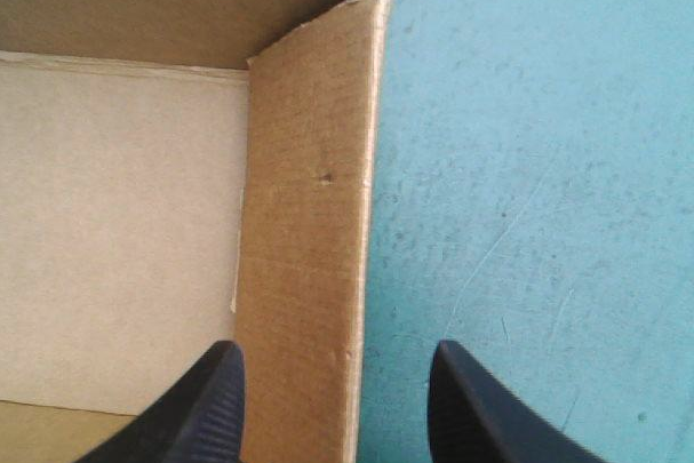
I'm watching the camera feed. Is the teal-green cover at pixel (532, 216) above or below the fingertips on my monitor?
above
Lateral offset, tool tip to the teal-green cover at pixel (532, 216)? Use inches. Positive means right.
3.9
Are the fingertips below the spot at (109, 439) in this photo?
no
